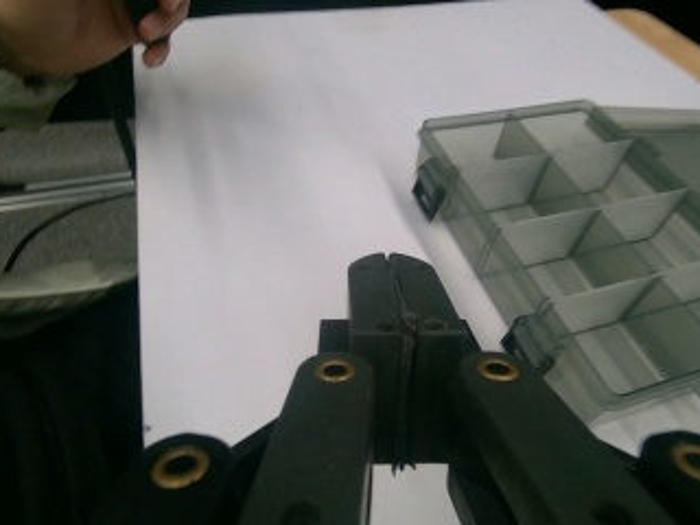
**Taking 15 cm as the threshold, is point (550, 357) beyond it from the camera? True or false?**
True

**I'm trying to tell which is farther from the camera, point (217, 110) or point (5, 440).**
point (217, 110)

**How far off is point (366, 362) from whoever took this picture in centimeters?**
7.2

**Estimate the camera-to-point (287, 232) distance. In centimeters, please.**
28.9

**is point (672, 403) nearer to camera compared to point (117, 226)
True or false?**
True

